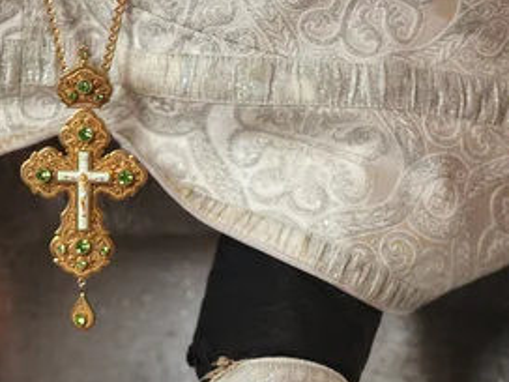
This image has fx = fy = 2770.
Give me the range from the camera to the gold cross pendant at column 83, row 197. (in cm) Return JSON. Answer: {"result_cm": 168.9}
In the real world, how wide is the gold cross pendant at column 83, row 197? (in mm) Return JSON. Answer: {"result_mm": 72}
